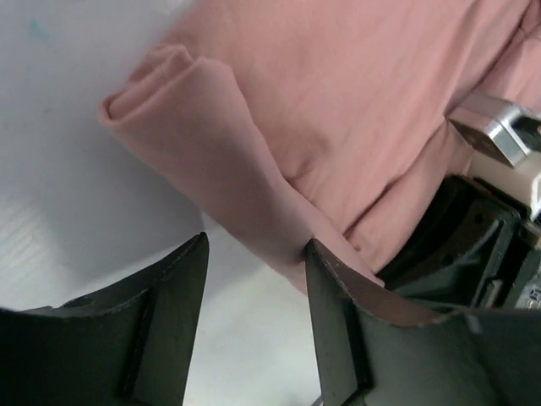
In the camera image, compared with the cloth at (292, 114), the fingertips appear lower.
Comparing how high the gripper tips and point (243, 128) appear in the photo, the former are lower.
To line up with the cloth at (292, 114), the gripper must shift right.
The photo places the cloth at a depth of 15.2 cm.
